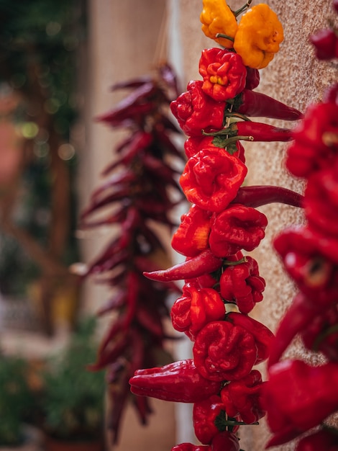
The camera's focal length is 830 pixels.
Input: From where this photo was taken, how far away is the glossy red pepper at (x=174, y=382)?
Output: around 27.1 inches
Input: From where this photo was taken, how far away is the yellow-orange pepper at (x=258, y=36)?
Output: around 26.3 inches
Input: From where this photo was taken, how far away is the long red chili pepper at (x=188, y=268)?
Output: around 26.4 inches
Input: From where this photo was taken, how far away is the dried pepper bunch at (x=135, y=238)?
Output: around 48.6 inches
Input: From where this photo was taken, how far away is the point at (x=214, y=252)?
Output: around 26.5 inches
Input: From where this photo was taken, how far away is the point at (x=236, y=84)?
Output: around 26.4 inches
